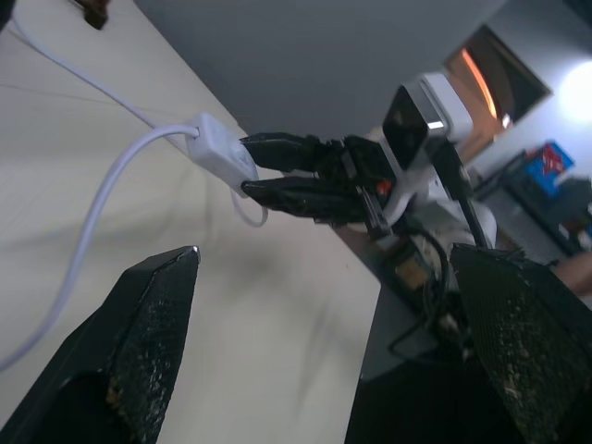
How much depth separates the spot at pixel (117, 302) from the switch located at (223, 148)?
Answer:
4.4 inches
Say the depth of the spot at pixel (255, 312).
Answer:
12.9 inches
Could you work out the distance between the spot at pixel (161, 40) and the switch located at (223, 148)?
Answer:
24.5 inches
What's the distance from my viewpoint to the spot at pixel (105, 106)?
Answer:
14.5 inches
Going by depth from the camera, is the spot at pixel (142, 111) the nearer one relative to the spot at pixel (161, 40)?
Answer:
Yes
